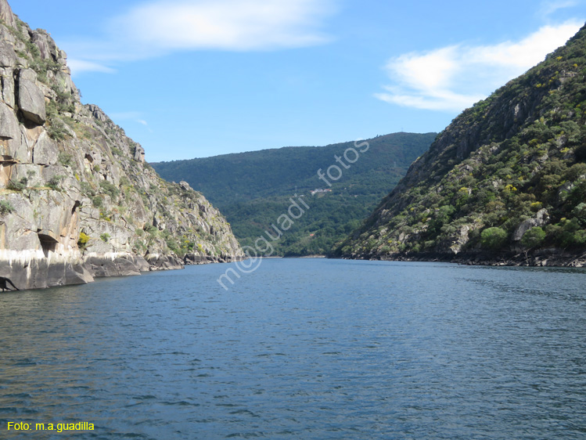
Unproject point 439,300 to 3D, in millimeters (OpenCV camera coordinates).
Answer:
(14283, 7830, 46018)

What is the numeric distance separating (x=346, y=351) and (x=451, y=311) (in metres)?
16.7

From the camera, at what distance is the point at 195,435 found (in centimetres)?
1453

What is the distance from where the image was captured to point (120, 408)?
16.6m

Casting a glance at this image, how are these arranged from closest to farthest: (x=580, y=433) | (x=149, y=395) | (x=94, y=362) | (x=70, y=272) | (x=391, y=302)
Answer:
(x=580, y=433) < (x=149, y=395) < (x=94, y=362) < (x=391, y=302) < (x=70, y=272)

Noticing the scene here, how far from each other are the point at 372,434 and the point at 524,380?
29.2 ft

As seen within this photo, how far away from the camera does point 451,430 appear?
15.1 m

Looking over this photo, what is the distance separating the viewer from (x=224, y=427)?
598 inches

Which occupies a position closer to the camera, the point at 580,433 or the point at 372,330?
the point at 580,433

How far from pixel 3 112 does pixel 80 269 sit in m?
23.7

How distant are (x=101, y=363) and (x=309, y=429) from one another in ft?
39.1

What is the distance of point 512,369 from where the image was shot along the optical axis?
21444 mm

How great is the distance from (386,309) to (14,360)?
2774 cm

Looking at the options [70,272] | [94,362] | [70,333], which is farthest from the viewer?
[70,272]

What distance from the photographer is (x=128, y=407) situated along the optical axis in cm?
1675

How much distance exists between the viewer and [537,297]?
4420cm

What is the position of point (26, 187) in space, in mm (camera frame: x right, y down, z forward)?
(-29117, -3541, 51494)

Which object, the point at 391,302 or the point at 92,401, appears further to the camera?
the point at 391,302

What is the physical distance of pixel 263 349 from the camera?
83.5 ft

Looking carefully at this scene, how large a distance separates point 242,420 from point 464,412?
7.72 metres

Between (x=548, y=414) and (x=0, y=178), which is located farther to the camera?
(x=0, y=178)

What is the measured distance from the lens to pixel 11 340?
2601 cm

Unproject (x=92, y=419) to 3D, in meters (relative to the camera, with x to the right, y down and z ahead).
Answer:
(-6.62, 6.58, 15.58)
